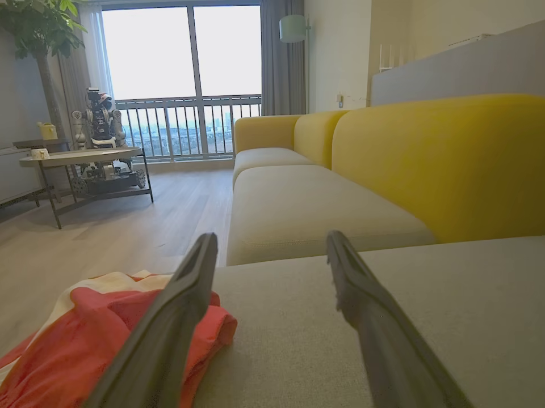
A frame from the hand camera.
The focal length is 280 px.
1. 1.5 metres — is the spot at 228,209 closer than that to the camera?
No
2. For this image, determine the depth of the spot at 386,173. In m, please. Number only.
1.08
3. What distance is the spot at 455,25 from the camera at (m)? Number only.
1.44
4. What distance separates the spot at 435,177 from the spot at 456,84 (m)? Number only.
0.58
5. The spot at 456,84 is how far from the camera (m)? Number only.
1.12
